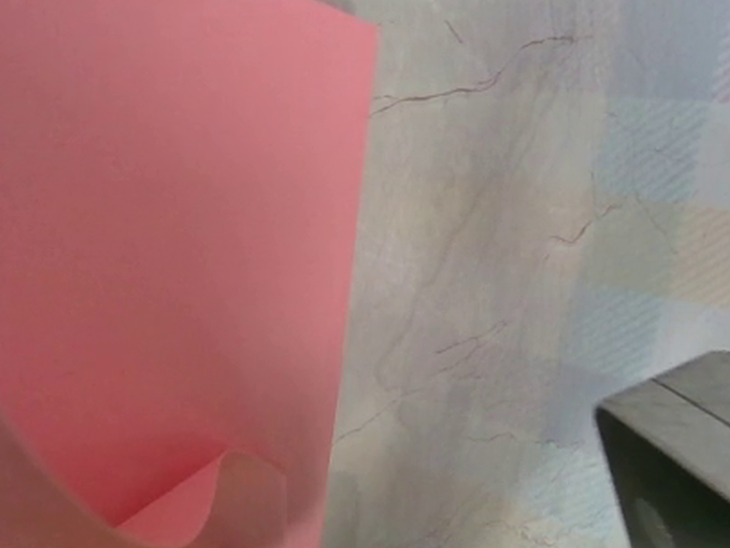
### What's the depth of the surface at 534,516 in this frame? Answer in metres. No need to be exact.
Roughly 0.22 metres

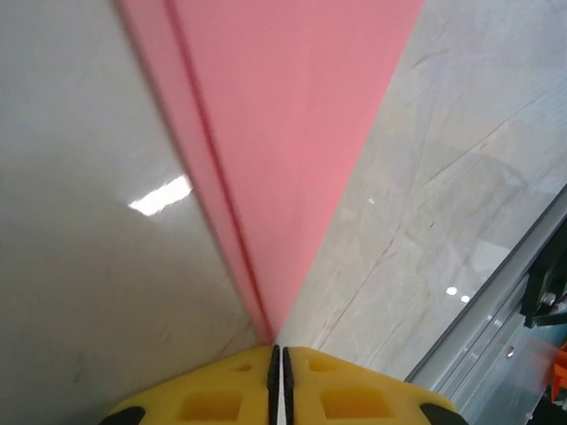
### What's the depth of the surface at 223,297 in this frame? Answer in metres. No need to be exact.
Roughly 0.08 metres

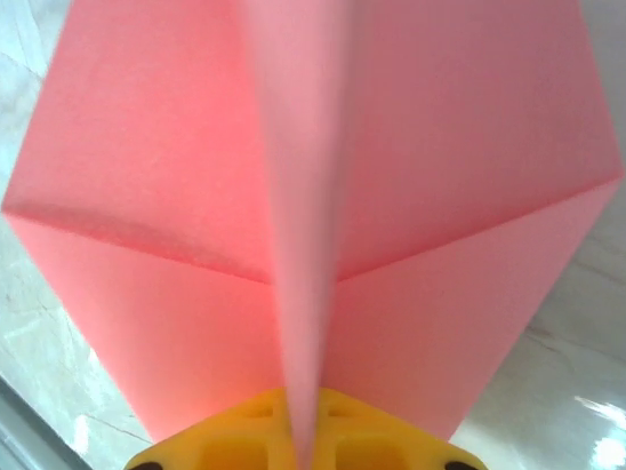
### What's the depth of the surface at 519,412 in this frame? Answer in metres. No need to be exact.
Roughly 0.09 metres

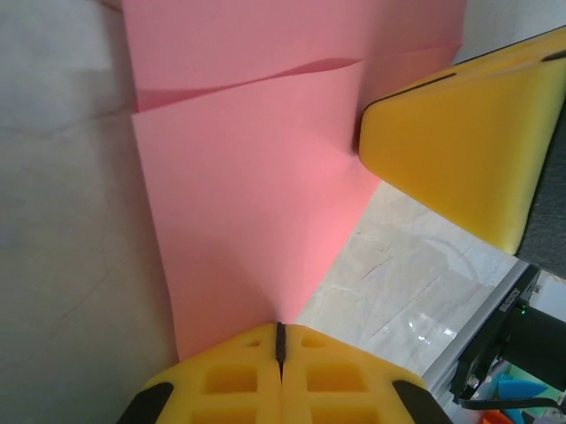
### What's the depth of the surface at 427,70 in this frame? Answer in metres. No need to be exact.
Roughly 0.10 metres

